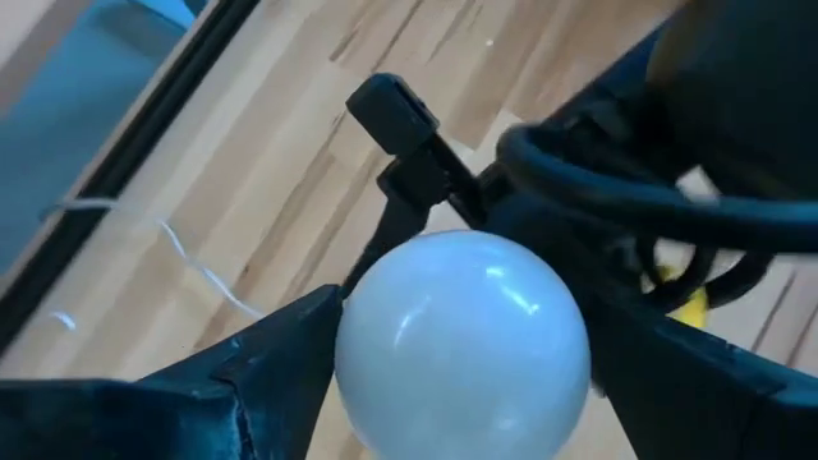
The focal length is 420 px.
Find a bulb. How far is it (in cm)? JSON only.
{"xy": [464, 355], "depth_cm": 8.2}
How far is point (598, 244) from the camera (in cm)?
15.5
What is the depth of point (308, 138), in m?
0.405
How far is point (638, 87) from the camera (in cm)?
15.0
